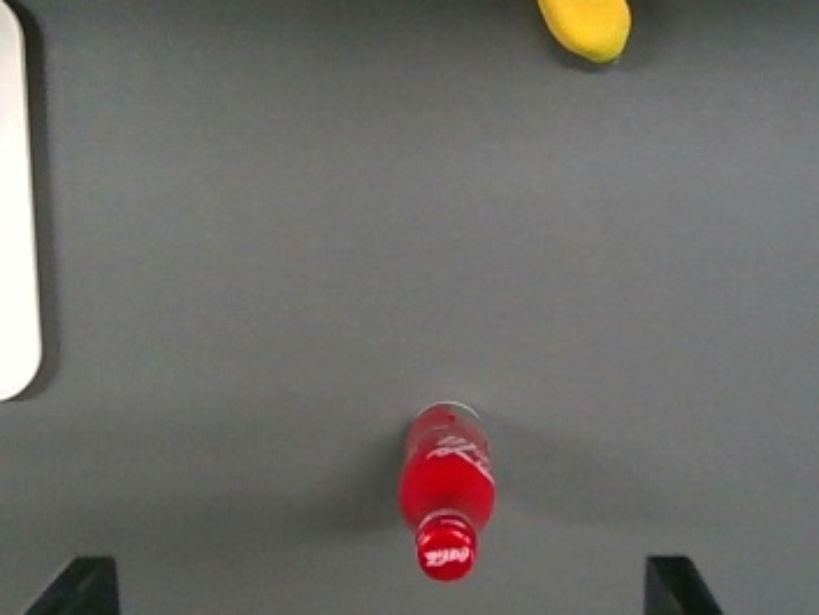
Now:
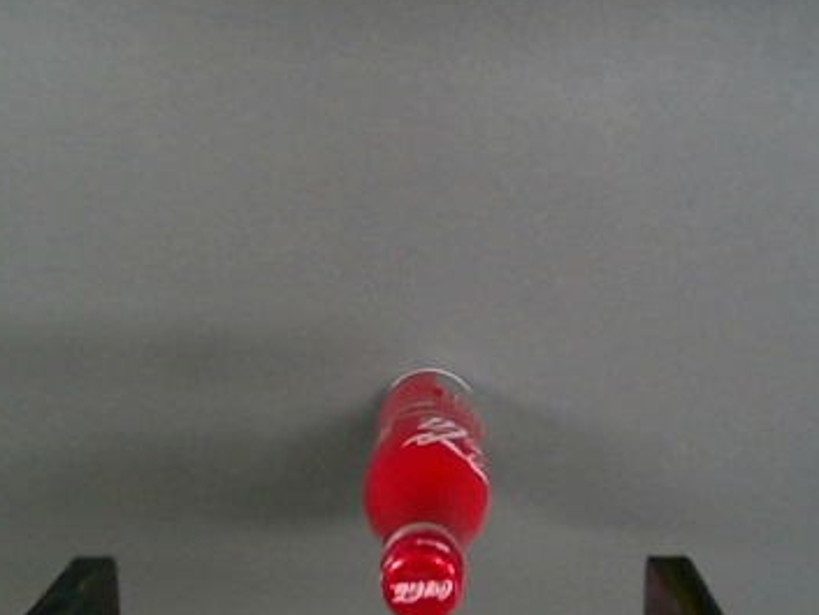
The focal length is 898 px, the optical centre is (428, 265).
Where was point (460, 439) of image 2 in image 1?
[471, 451]
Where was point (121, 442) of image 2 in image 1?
[200, 478]
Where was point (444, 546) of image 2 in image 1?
[461, 524]
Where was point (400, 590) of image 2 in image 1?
[431, 557]
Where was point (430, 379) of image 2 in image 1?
[445, 409]
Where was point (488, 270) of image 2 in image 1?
[486, 319]
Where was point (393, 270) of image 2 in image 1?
[410, 324]
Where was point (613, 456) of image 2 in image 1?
[599, 463]
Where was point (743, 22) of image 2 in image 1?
[673, 109]
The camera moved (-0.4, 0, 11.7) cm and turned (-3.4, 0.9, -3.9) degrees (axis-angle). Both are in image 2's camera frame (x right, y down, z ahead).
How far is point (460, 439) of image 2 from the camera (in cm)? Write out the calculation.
Match in image 1: (471, 451)
Lens distortion: small
With the camera's turn undone = (471, 451) rotated by (3.4, -0.9, 3.9) degrees = (446, 398)
Disparity in y = 398 − 439 = -41 px
Pixels from centre = 398 − 265 = 133 px
Depth = (focal length × move down − pixels from centre × move ahead) ÷ disparity = (898 × 0 − 133 × 11.7) ÷ (-41) = (0 − 1556.1) ÷ (-41) = -1556.1 ÷ (-41) = 38.0 cm
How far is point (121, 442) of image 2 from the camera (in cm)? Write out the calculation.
Match in image 1: (200, 478)
Lens distortion: small
With the camera's turn undone = (200, 478) rotated by (3.4, -0.9, 3.9) degrees = (176, 407)
Disparity in x = 176 − 121 = 55 px
Pixels from centre = 176 − 428 = -252 px
Depth = (focal length × move right − pixels from centre × move ahead) ÷ disparity = (898 × (-0.4) − (-252) × 11.7) ÷ 55 = (-359.2 − (-2948.4)) ÷ 55 = 2589.2 ÷ 55 = 47.1 cm
